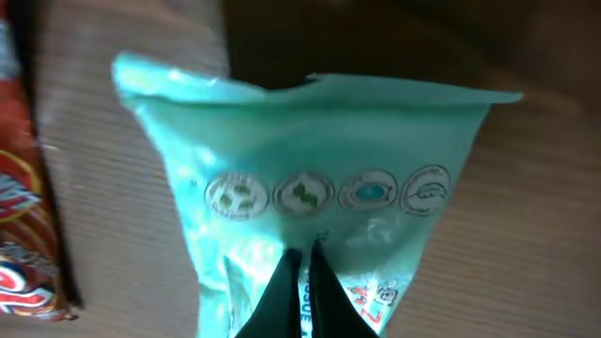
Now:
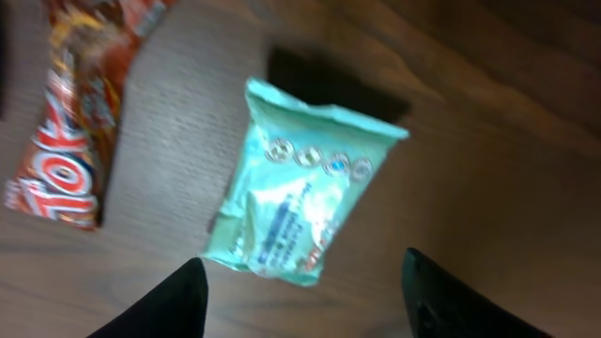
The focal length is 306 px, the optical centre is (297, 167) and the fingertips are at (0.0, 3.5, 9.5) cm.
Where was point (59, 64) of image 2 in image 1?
out of view
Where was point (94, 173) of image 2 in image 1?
[20, 268]
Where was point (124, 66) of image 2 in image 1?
[21, 126]
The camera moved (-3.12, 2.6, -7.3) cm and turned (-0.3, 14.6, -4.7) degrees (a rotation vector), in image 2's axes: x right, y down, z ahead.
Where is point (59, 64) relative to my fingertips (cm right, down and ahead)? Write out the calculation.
Match in image 1: out of view, so can't triangulate
Depth by eye ≈ 12.1 cm
Right of the camera ≈ -9.6 cm
Down from the camera ≈ -4.2 cm
From the fingertips = (right, down, depth) - fingertips = (-9.6, -4.2, 12.1) - (0.0, 3.5, 9.5) = (-9.6, -7.7, 2.6) cm
Would closing now pinch that exact spot? no
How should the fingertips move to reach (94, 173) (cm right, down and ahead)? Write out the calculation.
Match in image 1: (20, 268)
Lens distortion: small
Corrected for the turn = (20, 268) rotated by (0.3, -14.6, 4.7) degrees = (-181, 267)
Shift in x = -181 - 94 = -275 px
Pixels from centre = -181 - 297 = -478 px
Depth = (focal length * move right - pixels from centre * move ahead) / shift = (306 * (-3.12) - (-478) * (-7.3)) / (-275) = (-954.72 - 3489.4) / (-275) = -4444.12 / (-275) = 16.2 cm
Right of the camera = (x - centre x) * depth / focal length = (94 - 297) * 16.2 / 306 = -10.7 cm
Down from the camera = (y - centre y) * depth / focal length = (173 - 167) * 16.2 / 306 = 0.3 cm
From the fingertips = (right, down, depth) - fingertips = (-10.7, 0.3, 16.2) - (0.0, 3.5, 9.5) = (-10.7, -3.2, 6.7) cm
Would closing now pinch that exact spot? no
